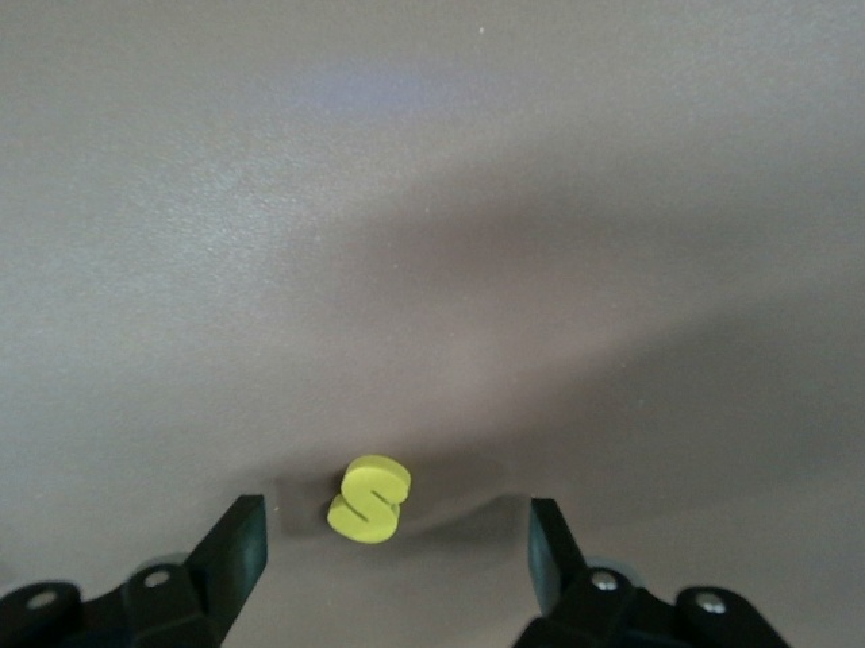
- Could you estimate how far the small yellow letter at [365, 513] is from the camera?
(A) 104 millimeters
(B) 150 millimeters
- (B)
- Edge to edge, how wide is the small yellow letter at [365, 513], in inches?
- 0.7 inches
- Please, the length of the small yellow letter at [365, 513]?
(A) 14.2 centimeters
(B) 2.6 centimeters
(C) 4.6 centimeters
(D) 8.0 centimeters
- (B)
